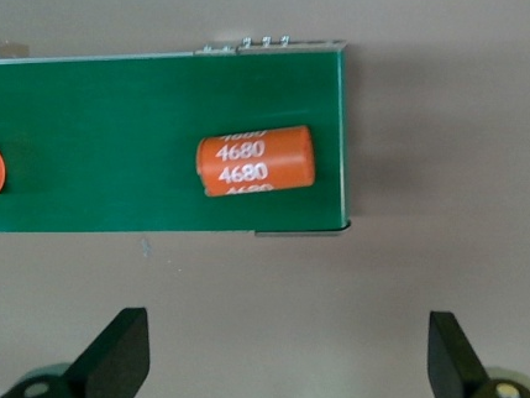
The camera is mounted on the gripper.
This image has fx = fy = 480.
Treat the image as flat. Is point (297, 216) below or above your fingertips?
Above

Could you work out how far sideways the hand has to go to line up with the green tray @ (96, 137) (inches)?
Left 6.7 inches

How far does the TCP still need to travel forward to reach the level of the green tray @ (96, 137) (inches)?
~9.0 inches

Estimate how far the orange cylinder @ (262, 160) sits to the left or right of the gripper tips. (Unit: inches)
Left 1.3 inches

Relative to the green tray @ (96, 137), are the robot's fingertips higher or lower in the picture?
Lower

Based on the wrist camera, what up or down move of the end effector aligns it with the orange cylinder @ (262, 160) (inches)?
Up 1.1 inches

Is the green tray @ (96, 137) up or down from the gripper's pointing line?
Up

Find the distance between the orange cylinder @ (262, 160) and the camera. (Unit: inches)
~14.1 inches

